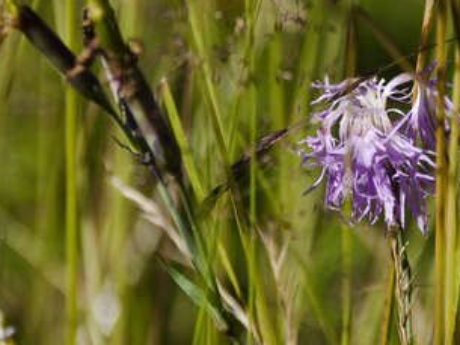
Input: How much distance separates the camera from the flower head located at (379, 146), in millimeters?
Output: It's roughly 226 millimeters from the lens.
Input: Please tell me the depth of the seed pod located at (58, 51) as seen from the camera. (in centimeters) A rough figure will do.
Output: About 18 centimeters from the camera.
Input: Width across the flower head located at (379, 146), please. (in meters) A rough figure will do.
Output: I'd estimate 0.03 meters.
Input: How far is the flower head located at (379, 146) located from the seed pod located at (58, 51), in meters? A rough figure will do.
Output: Estimated: 0.07 meters.
